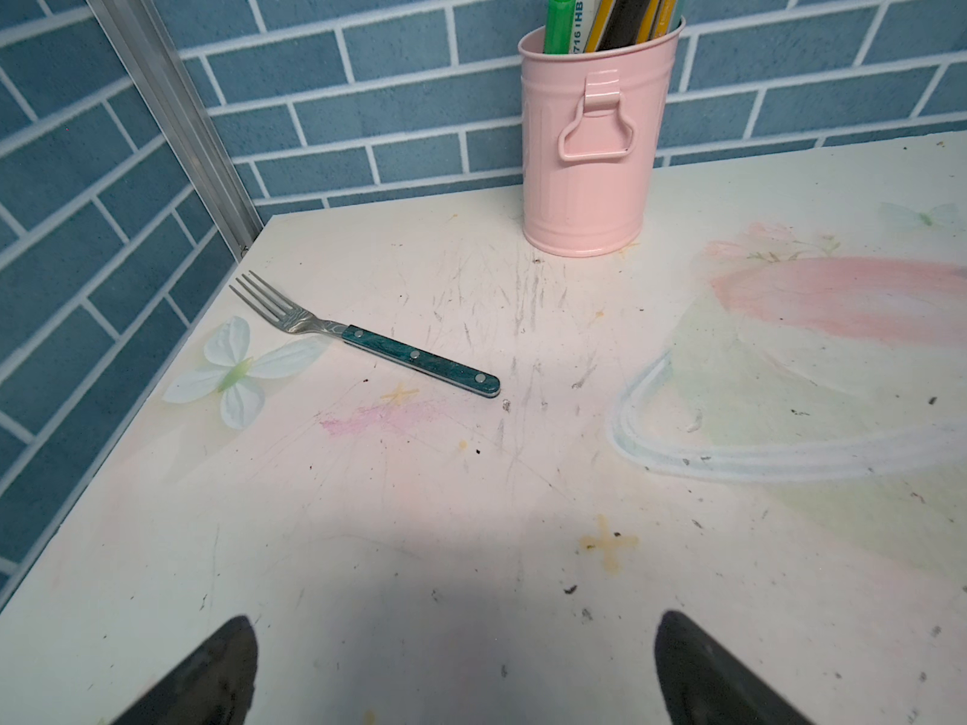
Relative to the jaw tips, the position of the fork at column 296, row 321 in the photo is higher.
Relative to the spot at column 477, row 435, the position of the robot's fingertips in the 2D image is lower.
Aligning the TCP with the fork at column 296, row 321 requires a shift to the left.
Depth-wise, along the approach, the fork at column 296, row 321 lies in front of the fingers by 24 centimetres.
